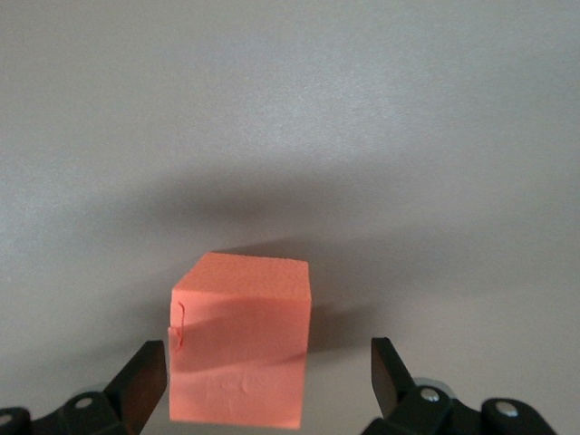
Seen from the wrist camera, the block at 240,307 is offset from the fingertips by 1.0 cm to the left.
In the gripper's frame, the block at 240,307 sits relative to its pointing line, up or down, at 2.8 cm up.
